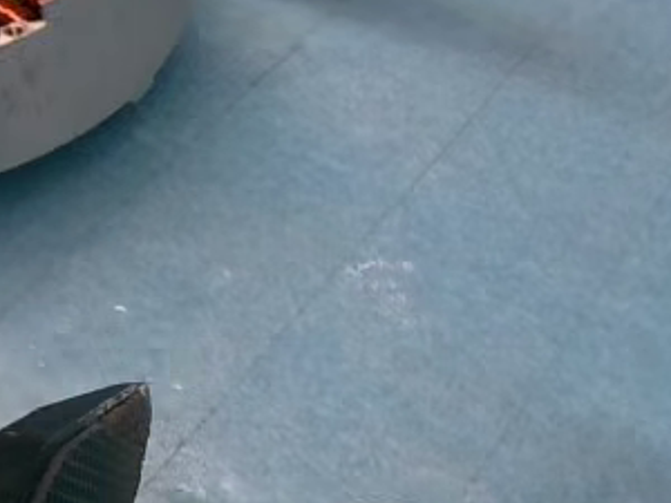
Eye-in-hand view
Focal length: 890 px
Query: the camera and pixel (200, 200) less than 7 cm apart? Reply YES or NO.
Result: NO
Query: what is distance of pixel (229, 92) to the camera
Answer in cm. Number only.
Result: 17
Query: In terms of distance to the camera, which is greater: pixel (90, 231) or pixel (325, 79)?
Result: pixel (325, 79)
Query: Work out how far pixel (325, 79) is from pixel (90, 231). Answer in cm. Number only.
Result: 6
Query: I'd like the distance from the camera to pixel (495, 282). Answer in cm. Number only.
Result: 14
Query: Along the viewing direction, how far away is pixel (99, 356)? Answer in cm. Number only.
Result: 13
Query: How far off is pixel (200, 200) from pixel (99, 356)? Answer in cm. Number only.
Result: 3
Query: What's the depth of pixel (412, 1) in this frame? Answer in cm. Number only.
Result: 19
